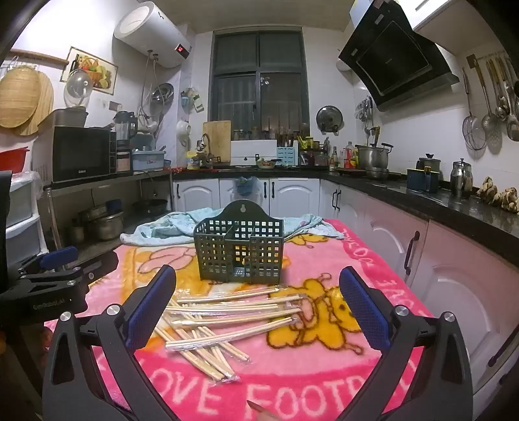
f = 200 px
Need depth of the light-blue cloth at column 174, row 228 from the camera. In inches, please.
25.3

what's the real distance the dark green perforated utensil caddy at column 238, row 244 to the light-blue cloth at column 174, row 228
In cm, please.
36.2

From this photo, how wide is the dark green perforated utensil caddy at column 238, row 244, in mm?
175

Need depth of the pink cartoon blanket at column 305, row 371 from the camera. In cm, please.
18.6

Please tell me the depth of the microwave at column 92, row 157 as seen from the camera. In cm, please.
73.4

